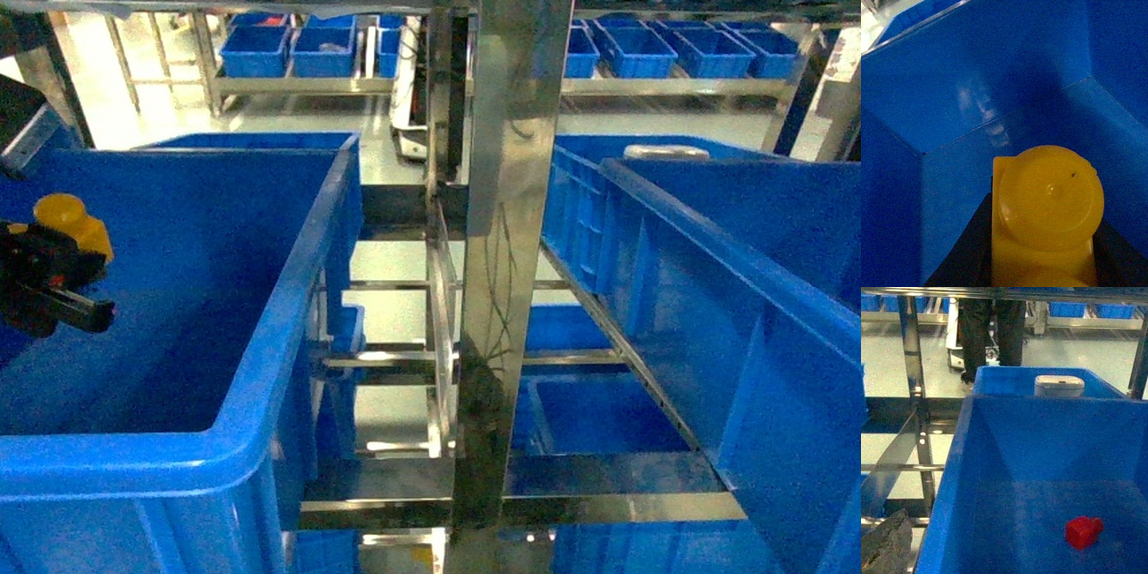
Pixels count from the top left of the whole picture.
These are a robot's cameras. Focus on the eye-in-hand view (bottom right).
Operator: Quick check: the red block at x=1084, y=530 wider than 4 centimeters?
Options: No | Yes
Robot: Yes
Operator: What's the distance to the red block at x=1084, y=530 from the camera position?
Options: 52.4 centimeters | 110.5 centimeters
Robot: 52.4 centimeters
